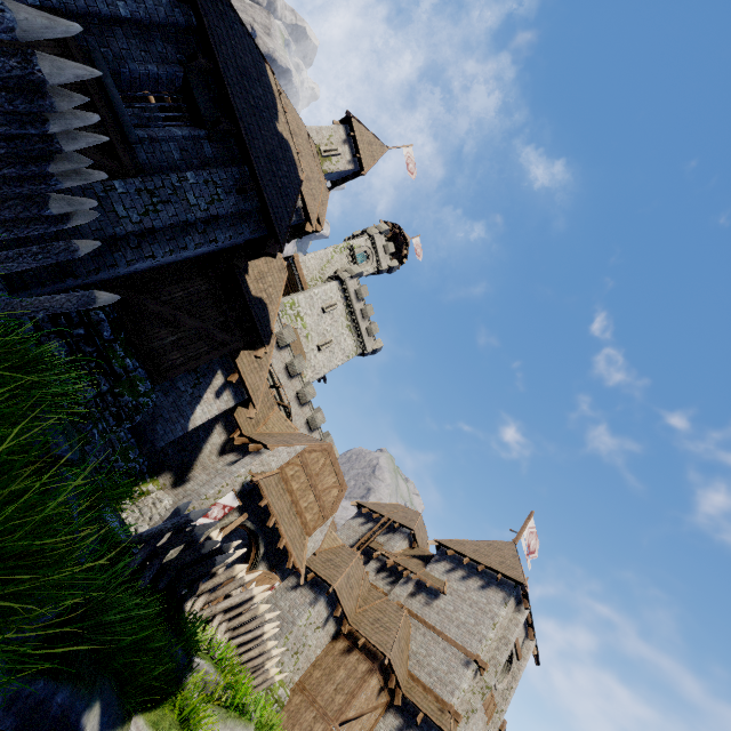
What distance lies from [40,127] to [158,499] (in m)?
15.8

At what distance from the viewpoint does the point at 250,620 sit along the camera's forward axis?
36.4 ft

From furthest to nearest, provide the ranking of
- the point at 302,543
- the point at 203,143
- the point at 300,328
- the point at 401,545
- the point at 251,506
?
the point at 300,328 → the point at 401,545 → the point at 302,543 → the point at 251,506 → the point at 203,143

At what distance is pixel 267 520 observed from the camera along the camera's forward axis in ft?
57.1

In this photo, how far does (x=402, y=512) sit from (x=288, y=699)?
1680 cm

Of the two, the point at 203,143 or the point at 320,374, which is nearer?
the point at 203,143

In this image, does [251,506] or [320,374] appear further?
[320,374]

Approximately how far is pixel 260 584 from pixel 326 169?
992 inches

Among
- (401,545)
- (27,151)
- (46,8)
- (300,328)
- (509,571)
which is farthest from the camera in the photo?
(300,328)

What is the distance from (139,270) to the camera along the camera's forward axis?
9.88 metres

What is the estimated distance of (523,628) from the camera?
24.1 m

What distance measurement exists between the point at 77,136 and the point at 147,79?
5.84 m

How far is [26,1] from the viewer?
6254 millimetres

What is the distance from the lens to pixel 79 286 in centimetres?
905

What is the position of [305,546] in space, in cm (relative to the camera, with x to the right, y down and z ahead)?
(-302, 913, 1844)

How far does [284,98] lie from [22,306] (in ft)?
54.6

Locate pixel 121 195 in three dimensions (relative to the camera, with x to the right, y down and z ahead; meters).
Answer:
(-4.89, -3.40, 7.33)

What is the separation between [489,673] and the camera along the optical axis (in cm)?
2058

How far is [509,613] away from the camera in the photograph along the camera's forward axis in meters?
22.9

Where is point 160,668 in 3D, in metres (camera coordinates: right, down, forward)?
(-3.70, 5.47, 6.60)

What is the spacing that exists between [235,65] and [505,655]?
2932 centimetres

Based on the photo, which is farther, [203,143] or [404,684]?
[404,684]

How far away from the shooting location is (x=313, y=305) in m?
42.3
